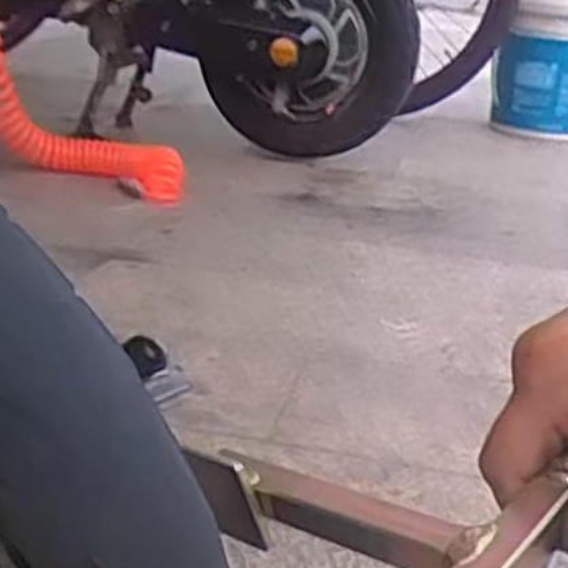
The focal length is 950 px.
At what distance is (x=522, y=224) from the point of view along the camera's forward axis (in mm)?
1429

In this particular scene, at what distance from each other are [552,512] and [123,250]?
91.1 cm

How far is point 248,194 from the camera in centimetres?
141.4

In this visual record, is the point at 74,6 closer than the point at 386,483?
No

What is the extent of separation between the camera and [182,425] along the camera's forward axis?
77.5cm

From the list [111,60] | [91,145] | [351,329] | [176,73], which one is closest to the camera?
[351,329]

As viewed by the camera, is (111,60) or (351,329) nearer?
(351,329)

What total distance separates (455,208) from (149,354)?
116.6 cm

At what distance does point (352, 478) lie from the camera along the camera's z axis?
734 millimetres

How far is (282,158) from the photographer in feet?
5.32

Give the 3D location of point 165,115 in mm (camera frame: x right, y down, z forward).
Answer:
(-242, -342, 1954)

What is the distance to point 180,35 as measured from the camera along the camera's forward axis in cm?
142.7

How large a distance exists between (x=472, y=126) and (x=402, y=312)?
1.09m

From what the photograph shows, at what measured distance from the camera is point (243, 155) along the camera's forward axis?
1608 mm

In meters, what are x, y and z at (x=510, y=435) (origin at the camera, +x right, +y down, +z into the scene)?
(0.073, 0.049, 0.304)

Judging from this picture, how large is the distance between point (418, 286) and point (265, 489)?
32.63 inches

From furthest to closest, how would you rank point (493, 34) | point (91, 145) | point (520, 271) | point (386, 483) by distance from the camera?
point (493, 34) > point (91, 145) > point (520, 271) > point (386, 483)

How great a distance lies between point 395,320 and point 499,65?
44.23 inches

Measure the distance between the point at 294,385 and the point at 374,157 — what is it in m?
0.86

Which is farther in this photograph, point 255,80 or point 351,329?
point 255,80

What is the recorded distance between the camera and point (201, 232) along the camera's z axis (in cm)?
123.3

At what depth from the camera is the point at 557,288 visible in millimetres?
1188

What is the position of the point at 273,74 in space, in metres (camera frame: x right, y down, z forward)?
(-0.017, -0.329, 1.521)
